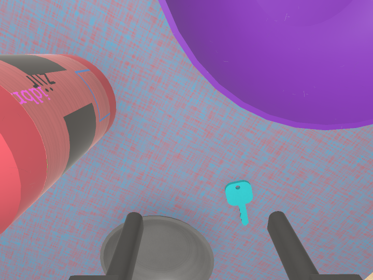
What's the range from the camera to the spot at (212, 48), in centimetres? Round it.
13

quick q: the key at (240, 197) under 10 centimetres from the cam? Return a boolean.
False

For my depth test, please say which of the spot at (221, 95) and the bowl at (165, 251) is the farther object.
bowl at (165, 251)

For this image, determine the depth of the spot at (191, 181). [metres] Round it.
0.20

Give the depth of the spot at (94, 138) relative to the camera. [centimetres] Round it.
14

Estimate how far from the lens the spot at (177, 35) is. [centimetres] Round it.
11

